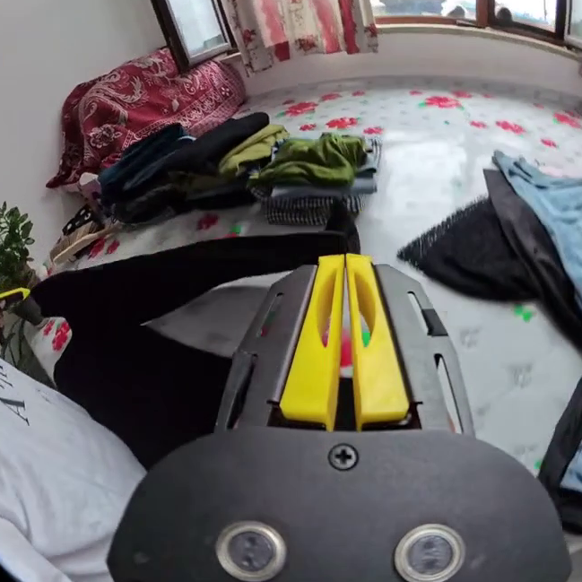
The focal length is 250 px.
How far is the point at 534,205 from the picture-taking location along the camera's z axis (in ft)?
1.250

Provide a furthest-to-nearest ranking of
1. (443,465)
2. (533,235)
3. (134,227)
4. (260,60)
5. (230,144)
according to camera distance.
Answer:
(260,60) > (134,227) > (230,144) > (533,235) > (443,465)

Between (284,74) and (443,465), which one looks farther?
(284,74)

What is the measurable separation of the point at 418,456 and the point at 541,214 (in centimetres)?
64.3

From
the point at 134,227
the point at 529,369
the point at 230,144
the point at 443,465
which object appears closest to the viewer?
the point at 443,465

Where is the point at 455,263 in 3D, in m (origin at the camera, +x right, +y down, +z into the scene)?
(0.313, -0.048, 0.412)

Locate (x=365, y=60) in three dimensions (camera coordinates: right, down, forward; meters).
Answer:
(0.381, -1.343, 1.033)

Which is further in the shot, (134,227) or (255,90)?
(255,90)

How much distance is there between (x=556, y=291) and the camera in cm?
28.5

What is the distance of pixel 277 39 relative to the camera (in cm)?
102.9

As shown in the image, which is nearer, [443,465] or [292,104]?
[443,465]

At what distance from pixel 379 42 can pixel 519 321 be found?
5.123 ft

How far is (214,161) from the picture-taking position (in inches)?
22.42

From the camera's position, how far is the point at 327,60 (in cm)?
110.3

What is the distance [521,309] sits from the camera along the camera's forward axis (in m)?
0.330

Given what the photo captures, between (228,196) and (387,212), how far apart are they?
0.461 meters

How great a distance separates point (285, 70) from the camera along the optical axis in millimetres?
1231

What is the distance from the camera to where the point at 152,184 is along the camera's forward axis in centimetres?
78.5

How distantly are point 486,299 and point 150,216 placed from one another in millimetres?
1040

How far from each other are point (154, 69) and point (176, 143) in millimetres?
860

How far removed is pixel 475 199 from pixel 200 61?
5.630ft

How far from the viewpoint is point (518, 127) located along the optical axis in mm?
605

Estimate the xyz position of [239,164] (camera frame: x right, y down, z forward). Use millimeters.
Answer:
(-136, -308, 575)
